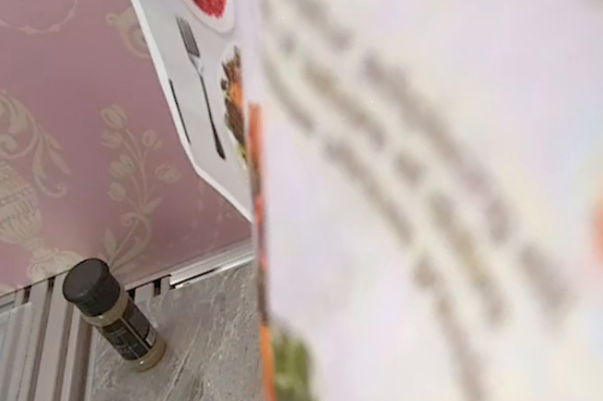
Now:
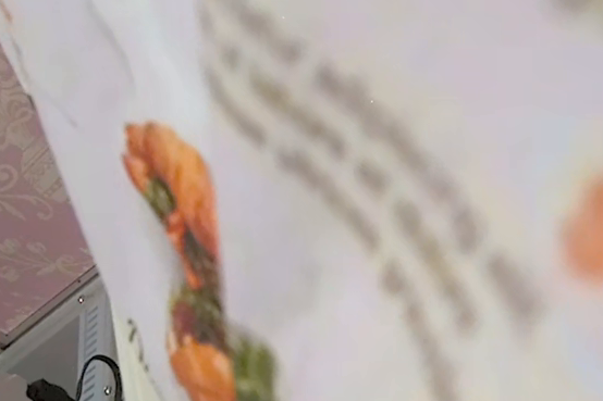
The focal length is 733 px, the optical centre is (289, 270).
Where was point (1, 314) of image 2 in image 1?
out of view
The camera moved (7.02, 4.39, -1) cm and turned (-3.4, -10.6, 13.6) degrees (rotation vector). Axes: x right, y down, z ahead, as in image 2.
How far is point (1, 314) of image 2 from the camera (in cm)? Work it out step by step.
Same point in image 1: out of view, so can't triangulate
Depth ≈ 91.3 cm
